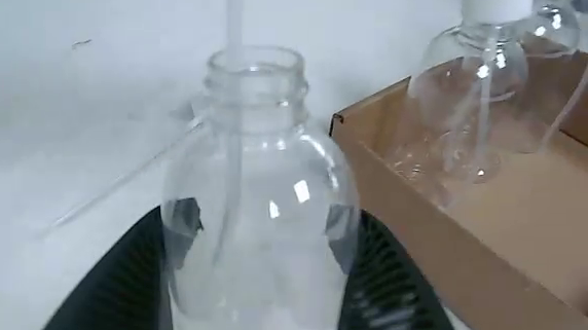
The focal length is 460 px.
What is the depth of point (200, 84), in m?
0.30
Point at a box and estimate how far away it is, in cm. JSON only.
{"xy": [511, 216], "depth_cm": 24.2}
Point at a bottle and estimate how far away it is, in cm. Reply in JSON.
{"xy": [257, 293], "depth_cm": 11.3}
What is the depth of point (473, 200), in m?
0.25
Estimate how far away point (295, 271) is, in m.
0.11
